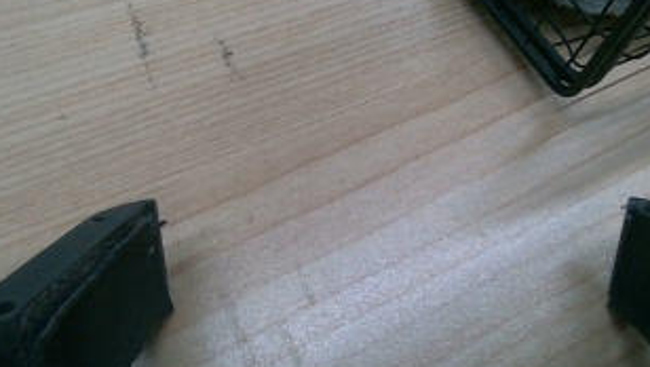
From this vantage point, how far off is the spot at (136, 197)? 11.2cm
How far do you reckon the spot at (136, 197) is from the spot at (131, 262)? 4.1cm
How far does the camera sit from the spot at (349, 131)? 11.8cm
Distance of the spot at (131, 262) from the lens? 7.5cm
How far off is the spot at (539, 351) from the spot at (180, 264)? 7.9cm
For this image, determine the depth of the spot at (207, 62). 13.1cm
